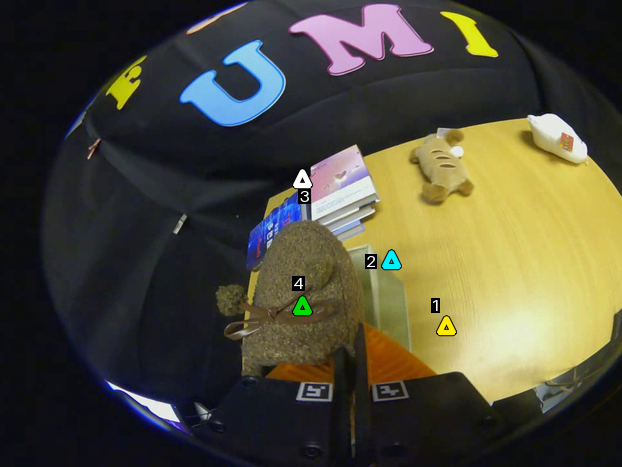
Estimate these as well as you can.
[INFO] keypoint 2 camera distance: 413 millimetres.
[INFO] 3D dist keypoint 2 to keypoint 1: 193 millimetres.
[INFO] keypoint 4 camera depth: 124 millimetres.
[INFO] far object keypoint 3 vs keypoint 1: Keypoint 3.
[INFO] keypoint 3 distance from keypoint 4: 799 millimetres.
